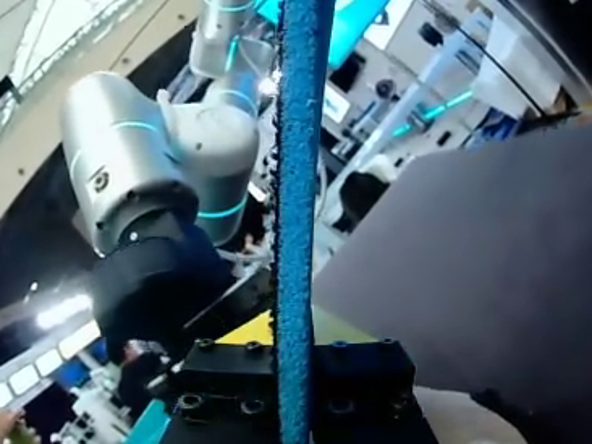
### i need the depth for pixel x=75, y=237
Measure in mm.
5066 mm

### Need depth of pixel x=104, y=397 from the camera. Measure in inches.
173.8 in

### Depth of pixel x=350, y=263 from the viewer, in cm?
82.1 cm

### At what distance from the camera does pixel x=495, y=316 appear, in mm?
269 mm

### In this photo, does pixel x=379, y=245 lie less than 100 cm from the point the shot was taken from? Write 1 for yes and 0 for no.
1

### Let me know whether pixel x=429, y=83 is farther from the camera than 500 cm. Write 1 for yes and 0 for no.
0

